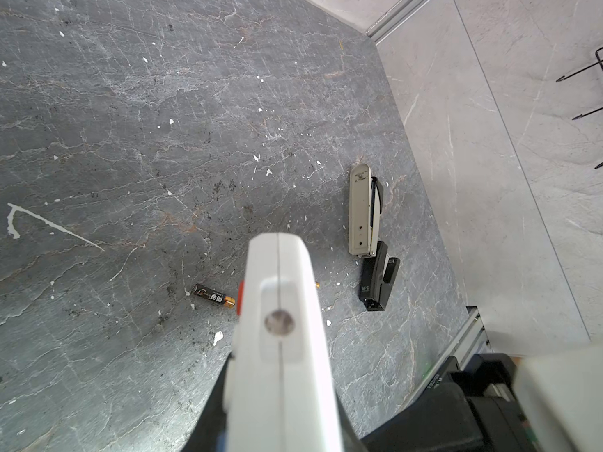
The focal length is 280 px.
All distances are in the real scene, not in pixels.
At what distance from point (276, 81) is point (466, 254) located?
61.8cm

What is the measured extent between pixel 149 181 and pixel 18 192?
9.5 centimetres

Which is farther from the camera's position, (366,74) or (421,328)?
(366,74)

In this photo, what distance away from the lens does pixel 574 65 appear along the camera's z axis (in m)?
0.569

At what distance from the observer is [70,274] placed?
197 mm

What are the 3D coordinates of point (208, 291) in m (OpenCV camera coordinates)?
(-0.091, 0.059, 0.262)

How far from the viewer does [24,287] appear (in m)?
0.178

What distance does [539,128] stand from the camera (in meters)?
0.617

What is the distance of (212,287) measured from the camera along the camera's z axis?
27.7 centimetres

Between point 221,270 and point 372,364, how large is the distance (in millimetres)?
269

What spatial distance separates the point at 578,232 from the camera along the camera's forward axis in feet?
1.989

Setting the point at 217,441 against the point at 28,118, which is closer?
the point at 217,441

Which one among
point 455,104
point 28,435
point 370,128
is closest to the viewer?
point 28,435

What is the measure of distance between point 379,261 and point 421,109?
503 mm

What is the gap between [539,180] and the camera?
2.068 ft

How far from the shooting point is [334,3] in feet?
2.078

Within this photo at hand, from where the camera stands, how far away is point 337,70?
570mm

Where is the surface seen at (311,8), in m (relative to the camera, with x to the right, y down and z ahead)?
(0.019, -0.429, 0.563)

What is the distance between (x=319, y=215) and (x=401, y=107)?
0.539 metres

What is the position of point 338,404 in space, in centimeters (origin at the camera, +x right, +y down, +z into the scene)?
(1.0, 4.5, 7.9)

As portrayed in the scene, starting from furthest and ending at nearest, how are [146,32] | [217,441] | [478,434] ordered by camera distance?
1. [146,32]
2. [478,434]
3. [217,441]

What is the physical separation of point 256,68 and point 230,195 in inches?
8.09

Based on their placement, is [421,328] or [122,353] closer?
[122,353]
